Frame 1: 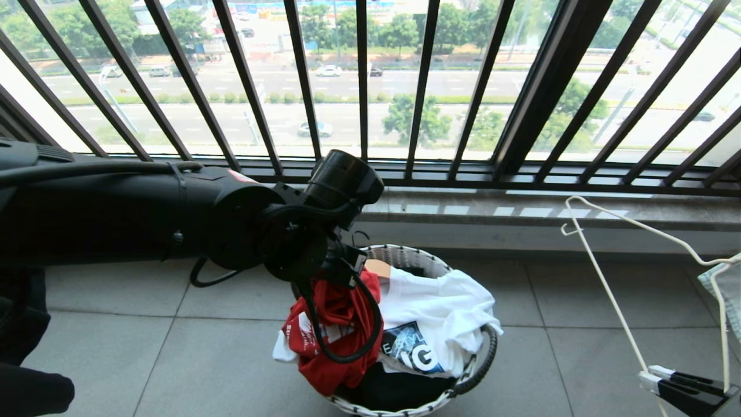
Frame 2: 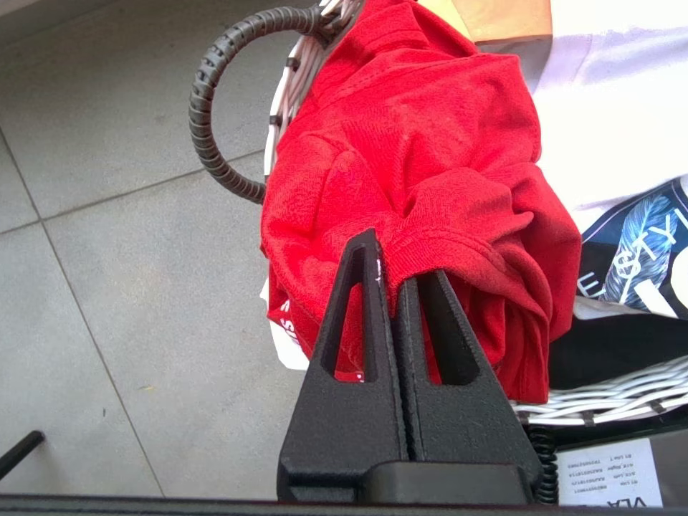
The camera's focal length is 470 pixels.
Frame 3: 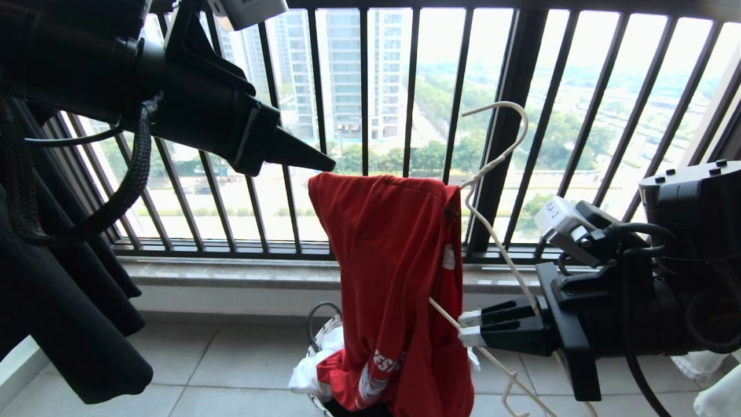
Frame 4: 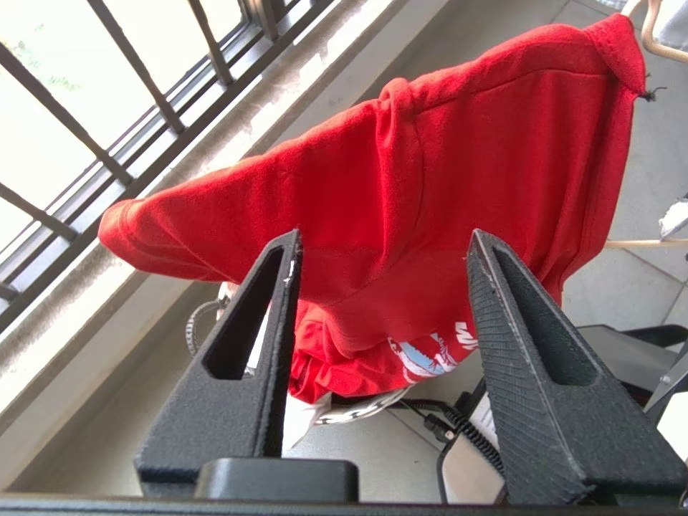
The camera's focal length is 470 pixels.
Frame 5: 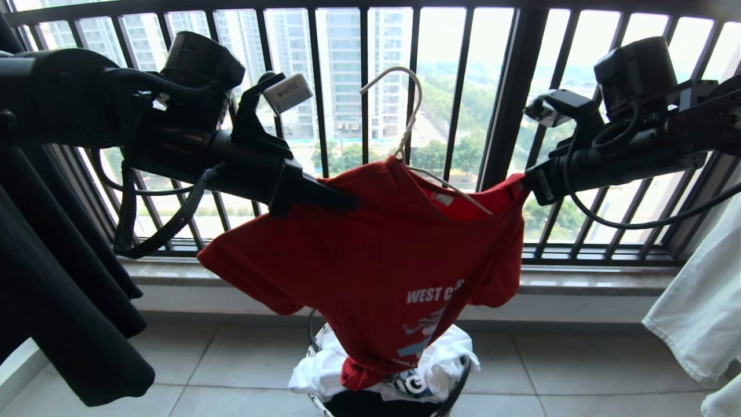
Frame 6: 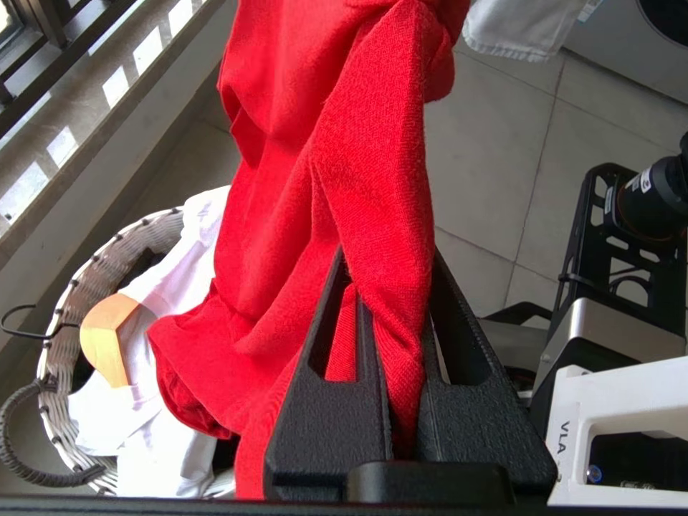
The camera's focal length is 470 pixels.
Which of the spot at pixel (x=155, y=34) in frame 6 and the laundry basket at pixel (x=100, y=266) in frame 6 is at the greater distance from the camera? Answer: The spot at pixel (x=155, y=34) in frame 6, by depth.
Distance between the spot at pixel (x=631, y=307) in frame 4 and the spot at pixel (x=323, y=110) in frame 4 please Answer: Roughly 31.5 inches in a straight line.
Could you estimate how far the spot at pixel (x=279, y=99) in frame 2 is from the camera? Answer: 12.2 inches from the camera.
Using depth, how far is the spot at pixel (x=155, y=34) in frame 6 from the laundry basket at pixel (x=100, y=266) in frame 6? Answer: It's about 18.8 inches.
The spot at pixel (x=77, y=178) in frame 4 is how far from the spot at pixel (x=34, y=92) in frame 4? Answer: Just about 9.7 inches.
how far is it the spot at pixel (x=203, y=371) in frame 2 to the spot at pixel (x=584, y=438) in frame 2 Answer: Best guess: 22.8 inches.
